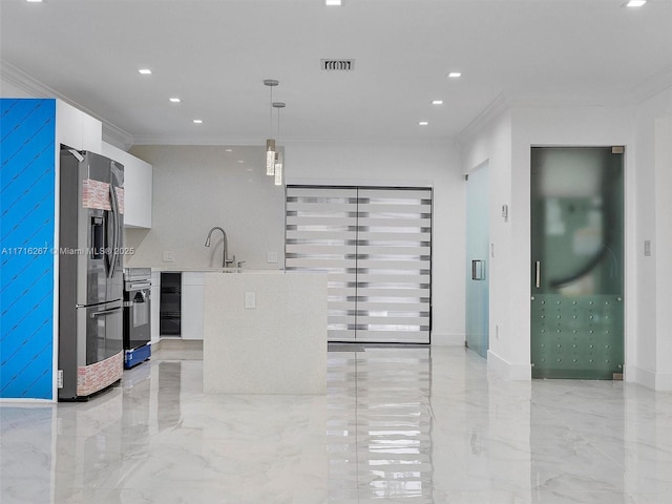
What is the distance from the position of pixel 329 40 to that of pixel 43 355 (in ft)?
10.3

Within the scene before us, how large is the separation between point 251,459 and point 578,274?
150 inches

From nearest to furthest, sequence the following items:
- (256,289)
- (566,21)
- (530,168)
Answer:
(566,21) < (256,289) < (530,168)

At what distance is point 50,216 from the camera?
4.45 metres

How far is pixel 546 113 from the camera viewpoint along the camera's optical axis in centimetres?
567

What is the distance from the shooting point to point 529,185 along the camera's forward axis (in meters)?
5.65

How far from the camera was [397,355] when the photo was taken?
6969 mm

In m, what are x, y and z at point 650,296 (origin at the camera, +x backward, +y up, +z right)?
(-5.36, -0.40, 2.83)

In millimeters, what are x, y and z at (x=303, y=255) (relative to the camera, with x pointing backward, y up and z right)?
(-7859, -48, -423)

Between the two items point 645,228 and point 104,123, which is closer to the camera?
point 645,228

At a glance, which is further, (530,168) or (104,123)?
(104,123)

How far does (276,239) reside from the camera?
25.7 feet

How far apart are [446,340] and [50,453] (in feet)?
17.7

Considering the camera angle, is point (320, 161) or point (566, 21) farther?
point (320, 161)

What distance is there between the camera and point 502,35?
4141mm

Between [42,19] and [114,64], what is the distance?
3.01ft

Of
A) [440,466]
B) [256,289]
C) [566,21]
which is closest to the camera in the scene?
[440,466]

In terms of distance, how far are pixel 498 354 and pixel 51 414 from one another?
4065mm

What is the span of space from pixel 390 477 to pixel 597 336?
352 centimetres

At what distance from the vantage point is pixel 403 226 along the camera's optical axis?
792 cm

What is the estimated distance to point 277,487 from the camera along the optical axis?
2.84 metres

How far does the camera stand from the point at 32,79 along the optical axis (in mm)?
5254

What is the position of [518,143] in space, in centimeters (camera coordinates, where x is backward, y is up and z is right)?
(-565, 103, 173)
